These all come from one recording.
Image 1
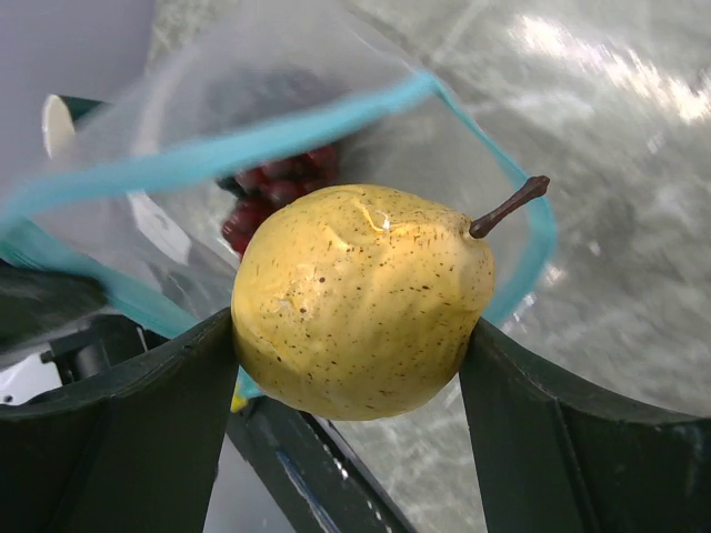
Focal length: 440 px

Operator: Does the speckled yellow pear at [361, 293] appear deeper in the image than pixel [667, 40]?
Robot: No
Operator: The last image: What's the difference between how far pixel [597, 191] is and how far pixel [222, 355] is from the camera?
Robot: 9.7 cm
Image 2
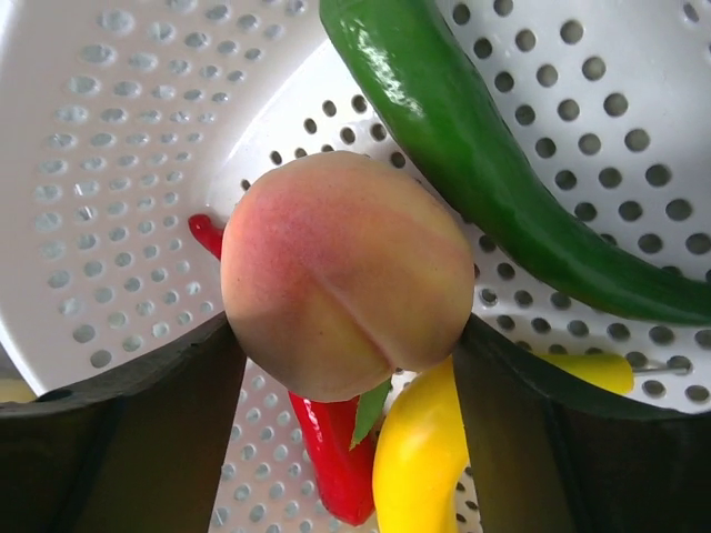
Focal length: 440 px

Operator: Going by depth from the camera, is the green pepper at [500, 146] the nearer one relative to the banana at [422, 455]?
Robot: Yes
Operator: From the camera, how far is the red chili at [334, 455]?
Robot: 18.6 cm
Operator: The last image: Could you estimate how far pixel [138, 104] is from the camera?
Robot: 13.8 cm
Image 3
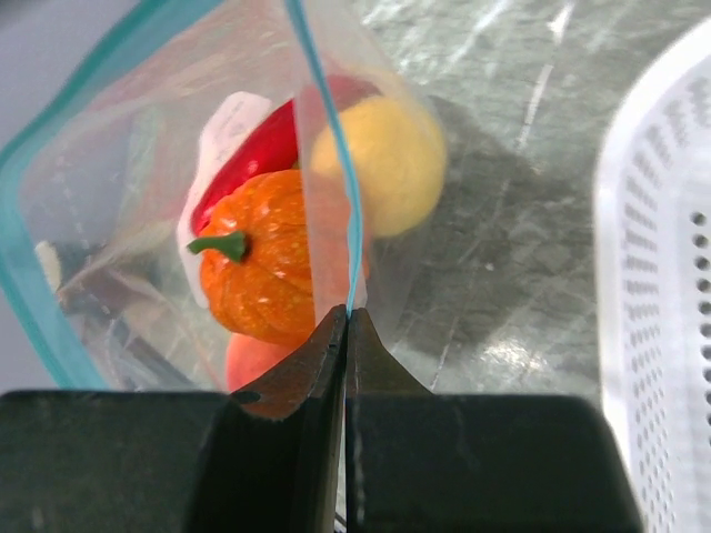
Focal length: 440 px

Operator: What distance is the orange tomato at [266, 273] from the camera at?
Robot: 19.2 cm
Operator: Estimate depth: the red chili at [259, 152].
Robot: 23.7 cm
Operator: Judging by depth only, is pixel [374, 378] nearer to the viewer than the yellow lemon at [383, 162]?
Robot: Yes
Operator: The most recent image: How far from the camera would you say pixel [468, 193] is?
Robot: 31.0 cm
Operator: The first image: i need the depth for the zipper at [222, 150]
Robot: 10.8 cm
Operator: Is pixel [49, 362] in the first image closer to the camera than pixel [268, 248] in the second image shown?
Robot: No
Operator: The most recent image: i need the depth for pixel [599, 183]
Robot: 18.5 cm
